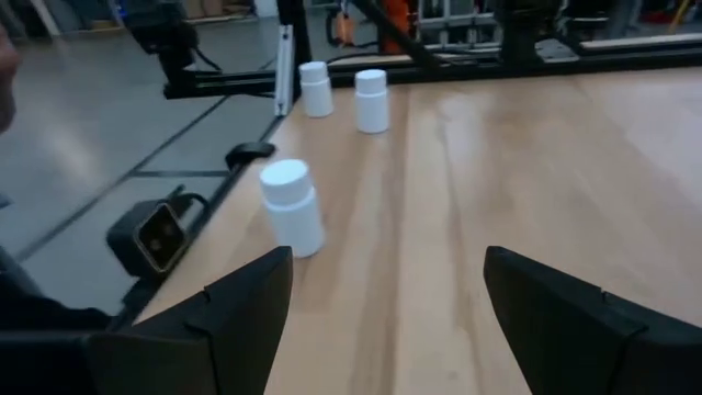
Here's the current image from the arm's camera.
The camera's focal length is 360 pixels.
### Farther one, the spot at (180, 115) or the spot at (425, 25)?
The spot at (180, 115)

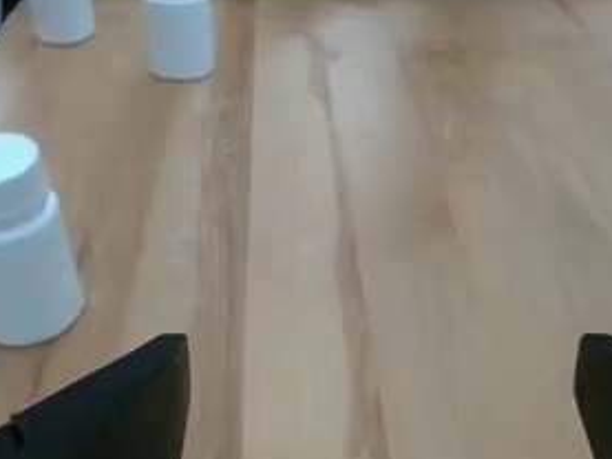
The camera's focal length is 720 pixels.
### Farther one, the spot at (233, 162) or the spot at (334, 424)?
The spot at (233, 162)

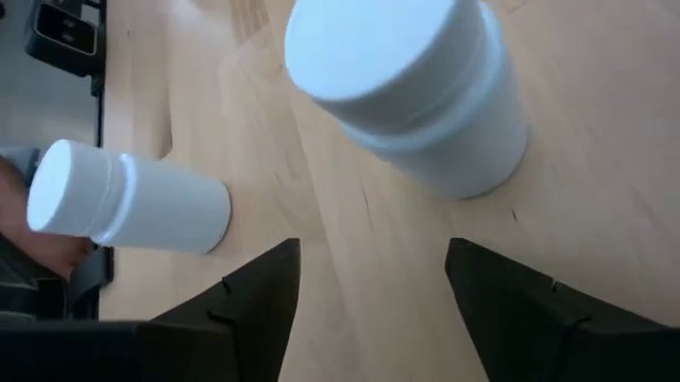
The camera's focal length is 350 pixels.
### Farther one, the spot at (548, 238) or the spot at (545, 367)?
The spot at (548, 238)

